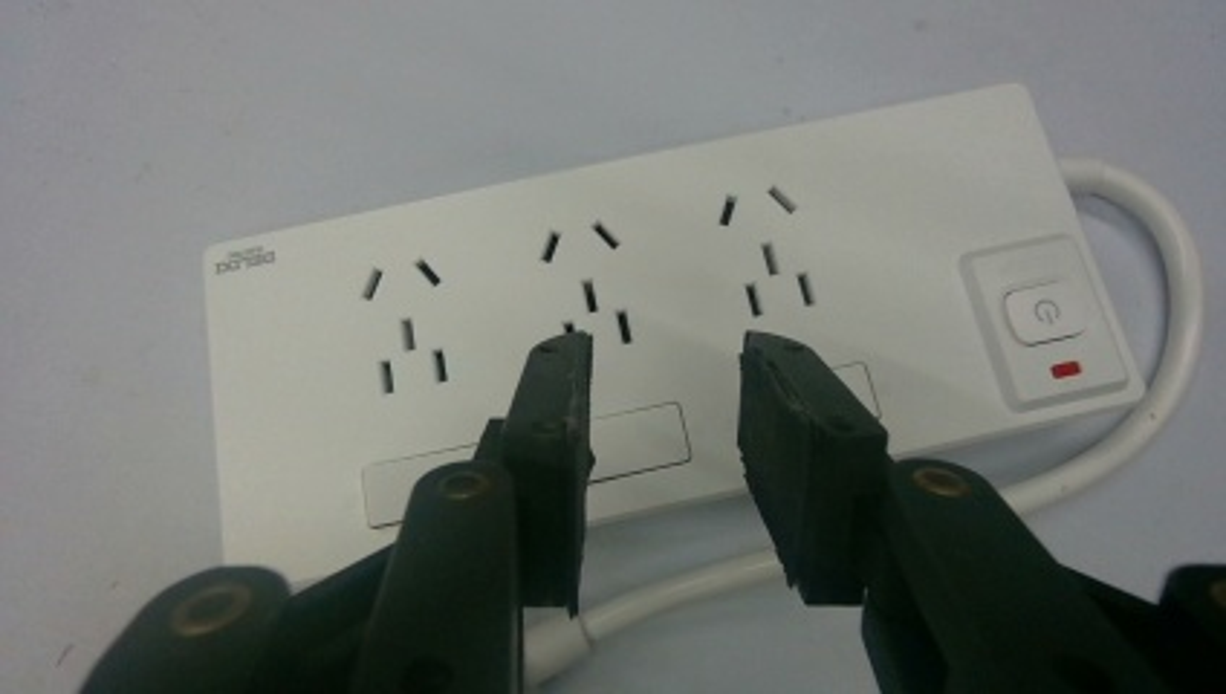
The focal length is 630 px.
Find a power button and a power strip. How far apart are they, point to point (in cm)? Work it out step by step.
Power button: at (1045, 310), depth ≈ 14.1 cm
Power strip: at (866, 235), depth ≈ 14.9 cm
Offset across the image ≈ 4.2 cm
Depth offset = 14.9 - 14.1 = 0.8 cm
Straight-line distance = √(offset across the image² + depth offset²) = √(4.2² + 0.8²) = 4.3 cm
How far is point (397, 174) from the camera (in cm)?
18.5
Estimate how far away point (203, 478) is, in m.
0.167
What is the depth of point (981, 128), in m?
0.154
